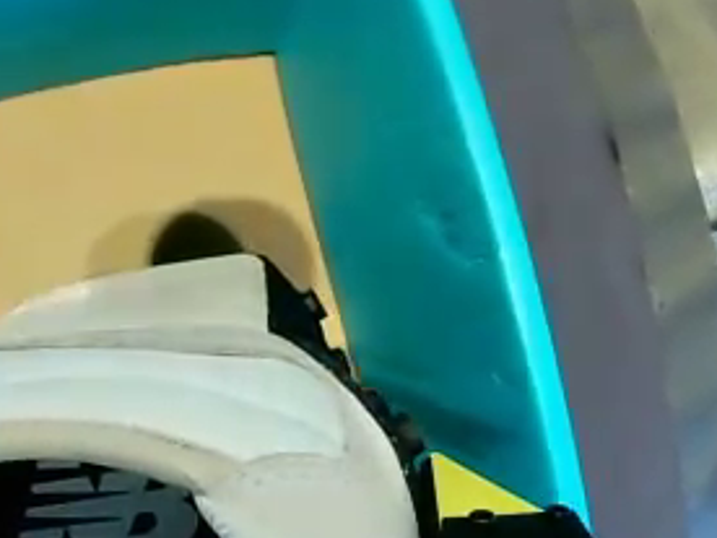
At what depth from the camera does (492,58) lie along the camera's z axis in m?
0.301

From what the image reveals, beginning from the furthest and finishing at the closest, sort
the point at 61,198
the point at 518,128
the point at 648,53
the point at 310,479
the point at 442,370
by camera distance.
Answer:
the point at 648,53, the point at 518,128, the point at 61,198, the point at 442,370, the point at 310,479

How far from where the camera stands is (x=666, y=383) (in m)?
0.333

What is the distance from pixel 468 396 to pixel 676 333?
10.44 inches

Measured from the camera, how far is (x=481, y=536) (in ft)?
0.262

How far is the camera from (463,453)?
6.94 inches

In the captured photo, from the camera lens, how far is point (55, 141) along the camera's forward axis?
0.696 ft

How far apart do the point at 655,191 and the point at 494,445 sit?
0.279 metres

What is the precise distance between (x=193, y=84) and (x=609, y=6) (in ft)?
1.029

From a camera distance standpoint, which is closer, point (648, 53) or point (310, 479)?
point (310, 479)

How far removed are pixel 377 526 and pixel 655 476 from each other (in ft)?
1.114

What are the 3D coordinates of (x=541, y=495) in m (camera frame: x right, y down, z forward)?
(0.050, 0.064, 0.138)

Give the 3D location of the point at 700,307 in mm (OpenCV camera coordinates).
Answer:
(258, 31, 356)

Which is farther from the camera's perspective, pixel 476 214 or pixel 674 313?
pixel 674 313

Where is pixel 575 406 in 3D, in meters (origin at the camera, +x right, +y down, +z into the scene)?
(0.129, 0.083, 0.302)

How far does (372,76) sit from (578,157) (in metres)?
0.204

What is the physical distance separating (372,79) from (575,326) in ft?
0.691

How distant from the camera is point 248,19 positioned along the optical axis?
0.211m

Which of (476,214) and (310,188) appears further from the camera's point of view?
(310,188)

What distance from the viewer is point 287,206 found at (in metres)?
0.248

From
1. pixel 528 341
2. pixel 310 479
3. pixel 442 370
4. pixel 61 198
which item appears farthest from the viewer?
pixel 61 198

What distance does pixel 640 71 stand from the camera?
0.356m

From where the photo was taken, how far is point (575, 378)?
0.303 m
